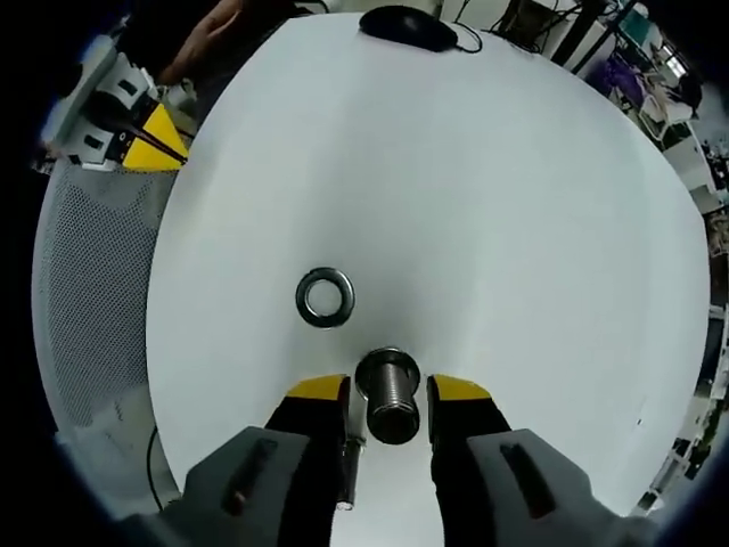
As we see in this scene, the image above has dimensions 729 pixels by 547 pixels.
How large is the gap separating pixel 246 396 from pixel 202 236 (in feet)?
0.405

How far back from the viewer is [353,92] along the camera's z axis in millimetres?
160

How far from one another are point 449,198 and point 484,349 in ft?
0.331

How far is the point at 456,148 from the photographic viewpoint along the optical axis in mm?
153

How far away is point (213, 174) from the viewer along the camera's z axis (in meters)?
0.154

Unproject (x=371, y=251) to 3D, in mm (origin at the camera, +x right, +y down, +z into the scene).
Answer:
(-4, -13, 146)

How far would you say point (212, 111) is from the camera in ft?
0.538

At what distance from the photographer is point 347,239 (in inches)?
5.76

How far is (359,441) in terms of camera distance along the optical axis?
0.418 ft

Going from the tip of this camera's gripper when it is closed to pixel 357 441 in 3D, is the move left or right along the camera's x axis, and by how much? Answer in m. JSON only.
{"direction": "left", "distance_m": 0.025}

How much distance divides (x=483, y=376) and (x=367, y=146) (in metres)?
0.176

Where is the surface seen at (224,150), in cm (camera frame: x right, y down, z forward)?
(-13.1, -10.4, 15.7)

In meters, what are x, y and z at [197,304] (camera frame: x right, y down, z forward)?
(-0.135, 0.025, 0.143)

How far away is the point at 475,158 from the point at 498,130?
4.4 cm

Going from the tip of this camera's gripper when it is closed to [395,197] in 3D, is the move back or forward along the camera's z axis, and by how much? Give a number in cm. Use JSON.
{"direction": "forward", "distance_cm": 2.1}

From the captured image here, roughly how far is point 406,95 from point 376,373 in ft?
0.672

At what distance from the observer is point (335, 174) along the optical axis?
15.1cm

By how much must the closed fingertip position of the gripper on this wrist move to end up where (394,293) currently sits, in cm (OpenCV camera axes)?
(-0.1, -4.3, 1.5)

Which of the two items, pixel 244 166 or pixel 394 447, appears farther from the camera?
pixel 244 166

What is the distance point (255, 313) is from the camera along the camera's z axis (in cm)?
14.2

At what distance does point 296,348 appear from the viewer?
0.139 metres

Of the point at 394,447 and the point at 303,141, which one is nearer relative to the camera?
the point at 394,447

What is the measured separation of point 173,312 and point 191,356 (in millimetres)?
39

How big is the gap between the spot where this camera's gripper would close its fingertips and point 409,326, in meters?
0.027
